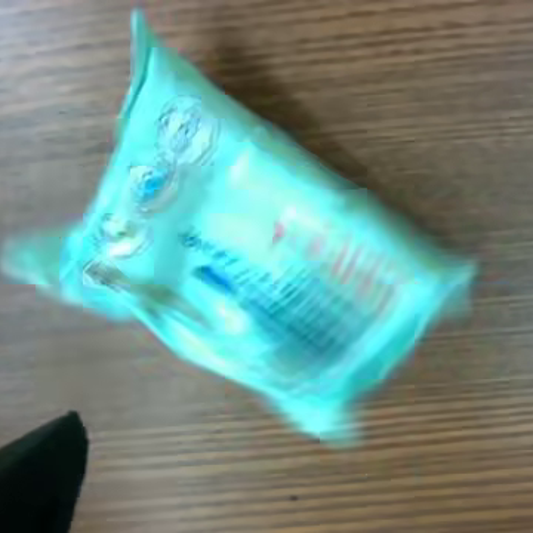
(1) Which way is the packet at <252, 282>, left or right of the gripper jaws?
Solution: left
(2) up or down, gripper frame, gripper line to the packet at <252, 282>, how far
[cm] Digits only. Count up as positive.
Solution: 1.0
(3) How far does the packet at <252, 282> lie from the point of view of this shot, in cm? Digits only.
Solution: 13.6
